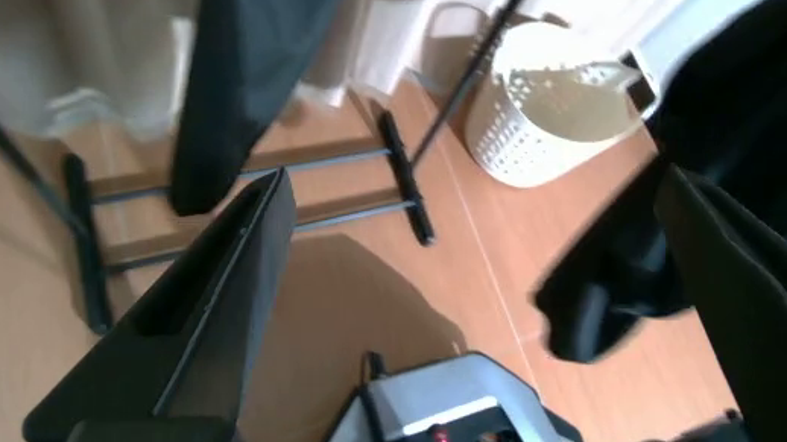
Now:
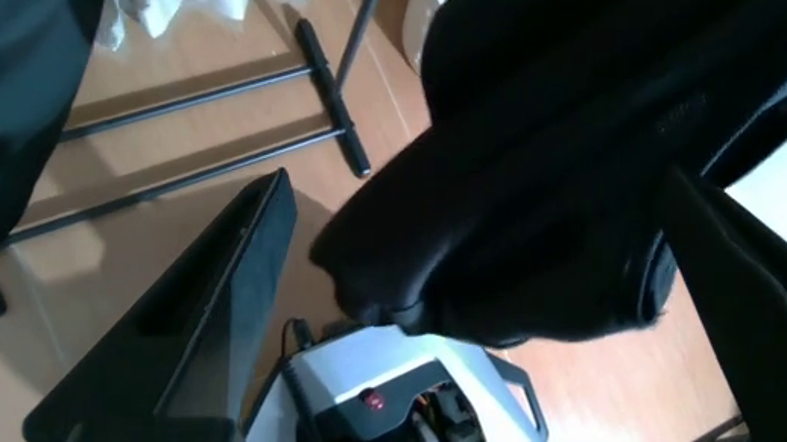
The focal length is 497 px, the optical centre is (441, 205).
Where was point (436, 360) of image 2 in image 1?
[498, 406]
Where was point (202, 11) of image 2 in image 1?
[307, 98]
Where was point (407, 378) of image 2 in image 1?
[471, 420]
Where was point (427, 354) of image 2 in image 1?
[491, 398]
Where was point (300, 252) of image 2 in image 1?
[368, 305]
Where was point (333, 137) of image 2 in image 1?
[403, 208]
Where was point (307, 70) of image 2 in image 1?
[386, 151]
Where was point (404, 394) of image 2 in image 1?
[468, 434]
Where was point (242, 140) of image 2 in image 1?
[327, 203]
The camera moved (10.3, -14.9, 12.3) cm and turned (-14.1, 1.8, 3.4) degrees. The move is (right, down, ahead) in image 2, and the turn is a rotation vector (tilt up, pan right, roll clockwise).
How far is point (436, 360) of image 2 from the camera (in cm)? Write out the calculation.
Same point in image 1: (498, 406)
Lens distortion: small
Corrected for the turn = (498, 406) rotated by (14.1, -1.8, -3.4) degrees = (487, 271)
Shift in y = 271 - 360 = -89 px
Pixels from centre = 271 - 205 = 66 px
Depth = (focal length * move down - pixels from centre * move ahead) / shift = (497 * (-14.9) - 66 * 12.3) / (-89) = (-7405.3 - 811.8) / (-89) = -8217.1 / (-89) = 92.3 cm
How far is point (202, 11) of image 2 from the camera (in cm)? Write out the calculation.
Same point in image 1: (307, 98)
Lens distortion: small
Corrected for the turn = (307, 98) rotated by (14.1, -1.8, -3.4) degrees = (267, -32)
Shift in x = 267 - 202 = 65 px
Pixels from centre = 267 - 441 = -174 px
Depth = (focal length * move right - pixels from centre * move ahead) / shift = (497 * 10.3 - (-174) * 12.3) / 65 = (5119.1 - (-2140.2)) / 65 = 7259.3 / 65 = 111.7 cm
